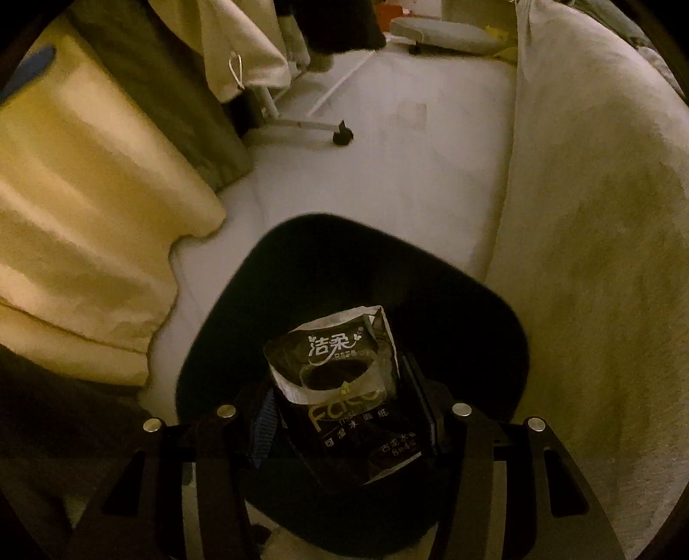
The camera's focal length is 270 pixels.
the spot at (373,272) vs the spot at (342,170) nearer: The spot at (373,272)
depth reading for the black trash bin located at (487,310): 6 inches
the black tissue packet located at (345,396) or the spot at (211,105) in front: The black tissue packet located at (345,396)
